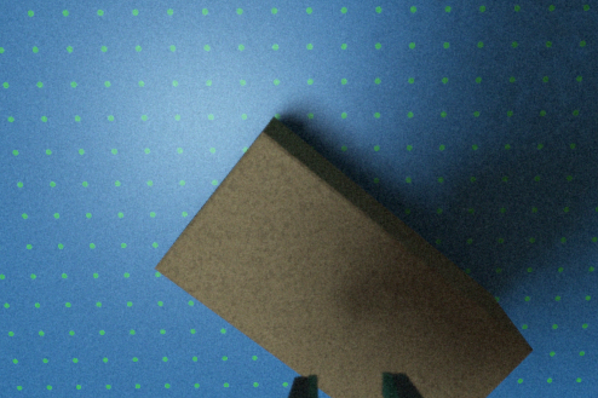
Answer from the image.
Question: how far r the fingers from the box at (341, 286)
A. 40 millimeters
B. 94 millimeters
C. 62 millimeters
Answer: A.

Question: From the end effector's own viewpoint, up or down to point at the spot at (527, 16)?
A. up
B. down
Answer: A.

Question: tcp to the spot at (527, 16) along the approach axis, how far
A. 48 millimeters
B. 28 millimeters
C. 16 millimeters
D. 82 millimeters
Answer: D.

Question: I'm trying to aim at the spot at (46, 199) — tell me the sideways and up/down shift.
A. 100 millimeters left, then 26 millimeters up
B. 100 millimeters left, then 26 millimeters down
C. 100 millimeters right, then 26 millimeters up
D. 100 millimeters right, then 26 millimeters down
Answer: A.

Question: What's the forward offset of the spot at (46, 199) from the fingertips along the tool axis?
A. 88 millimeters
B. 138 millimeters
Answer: A.

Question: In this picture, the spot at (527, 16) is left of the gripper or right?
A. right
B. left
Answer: A.

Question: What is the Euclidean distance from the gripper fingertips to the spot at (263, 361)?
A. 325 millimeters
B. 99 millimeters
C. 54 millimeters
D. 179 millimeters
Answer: B.

